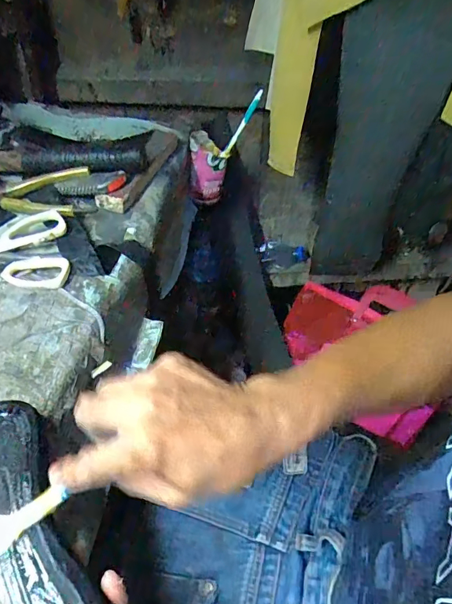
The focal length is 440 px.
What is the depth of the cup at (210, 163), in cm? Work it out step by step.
Endpoints: (204, 130), (207, 205)
Actual size ≈ 12.4 cm
Size in pixels = √((207 - 204)² + (205 - 130)²) = 75 px
Depth = focal length × actual size / size in pixels = 440 × 12.4 / 75 = 72.7 cm
